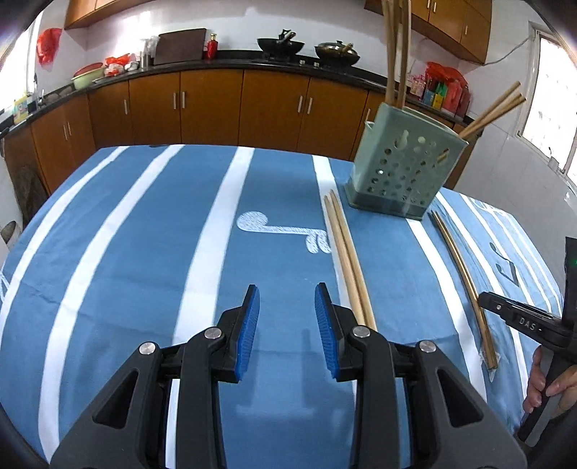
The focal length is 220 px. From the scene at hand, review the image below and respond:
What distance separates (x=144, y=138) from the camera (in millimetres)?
1163

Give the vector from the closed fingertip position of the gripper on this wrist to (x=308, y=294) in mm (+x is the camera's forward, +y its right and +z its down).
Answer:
(53, 18, 16)

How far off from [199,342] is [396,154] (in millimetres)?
261

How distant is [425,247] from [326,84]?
1215 mm

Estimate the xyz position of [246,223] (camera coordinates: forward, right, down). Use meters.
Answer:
(0.233, -0.044, -0.011)

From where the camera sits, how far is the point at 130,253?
178 mm

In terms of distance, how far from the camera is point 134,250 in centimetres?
18.1

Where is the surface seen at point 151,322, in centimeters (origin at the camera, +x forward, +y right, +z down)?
(13.8, -10.5, 6.8)

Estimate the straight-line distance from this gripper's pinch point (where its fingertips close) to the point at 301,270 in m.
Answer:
0.07

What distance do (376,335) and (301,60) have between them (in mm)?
1546

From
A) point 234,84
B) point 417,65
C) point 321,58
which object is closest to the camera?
point 234,84

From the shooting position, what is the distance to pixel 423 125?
0.19m

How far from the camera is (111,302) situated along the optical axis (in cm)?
13.9

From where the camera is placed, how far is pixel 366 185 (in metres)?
0.27

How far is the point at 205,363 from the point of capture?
0.06 meters

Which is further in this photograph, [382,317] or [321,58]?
[321,58]

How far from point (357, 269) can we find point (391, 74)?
0.20 metres

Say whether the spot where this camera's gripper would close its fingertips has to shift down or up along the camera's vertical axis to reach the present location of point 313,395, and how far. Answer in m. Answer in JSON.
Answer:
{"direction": "down", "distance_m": 0.076}

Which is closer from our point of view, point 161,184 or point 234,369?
point 234,369

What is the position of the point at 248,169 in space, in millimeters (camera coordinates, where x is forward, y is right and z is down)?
(313, -58, -94)

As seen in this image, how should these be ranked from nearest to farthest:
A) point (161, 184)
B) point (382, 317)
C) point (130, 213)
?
point (382, 317) < point (130, 213) < point (161, 184)

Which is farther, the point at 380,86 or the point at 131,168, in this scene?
the point at 380,86

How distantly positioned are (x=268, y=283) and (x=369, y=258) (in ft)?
0.37

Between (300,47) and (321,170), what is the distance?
52.00 inches

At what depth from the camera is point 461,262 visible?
240 mm

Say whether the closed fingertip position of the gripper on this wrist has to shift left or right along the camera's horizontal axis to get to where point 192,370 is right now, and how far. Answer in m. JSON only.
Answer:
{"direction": "left", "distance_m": 0.030}

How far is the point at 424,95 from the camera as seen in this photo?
1.42m
